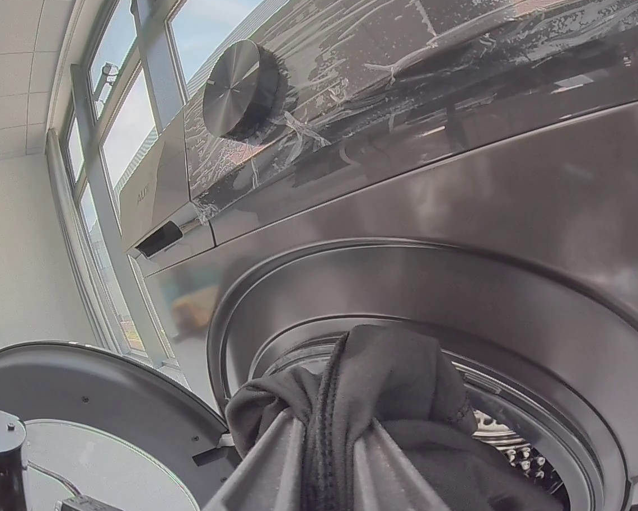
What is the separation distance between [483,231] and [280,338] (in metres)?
0.17

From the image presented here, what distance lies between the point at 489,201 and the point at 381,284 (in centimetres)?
7.4

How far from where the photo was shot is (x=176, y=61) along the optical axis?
1253 millimetres

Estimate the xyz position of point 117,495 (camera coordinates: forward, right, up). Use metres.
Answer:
(0.227, -0.229, -0.271)

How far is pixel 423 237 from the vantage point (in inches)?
5.07

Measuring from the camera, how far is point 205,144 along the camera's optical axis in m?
0.19

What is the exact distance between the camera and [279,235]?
17.9cm

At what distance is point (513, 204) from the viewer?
0.10 metres

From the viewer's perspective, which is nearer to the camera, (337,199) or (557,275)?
(557,275)

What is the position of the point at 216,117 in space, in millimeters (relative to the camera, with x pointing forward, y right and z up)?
(161, -62, 83)

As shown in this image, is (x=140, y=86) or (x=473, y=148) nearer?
(x=473, y=148)

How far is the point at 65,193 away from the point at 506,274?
4.32 meters

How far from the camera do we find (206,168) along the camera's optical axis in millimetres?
193

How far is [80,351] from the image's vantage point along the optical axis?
25.4cm

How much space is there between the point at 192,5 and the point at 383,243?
1.76 meters

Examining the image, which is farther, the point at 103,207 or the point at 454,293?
the point at 103,207

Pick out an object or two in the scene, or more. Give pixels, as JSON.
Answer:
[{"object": "cloth", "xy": [397, 377]}]

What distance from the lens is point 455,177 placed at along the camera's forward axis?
0.11m
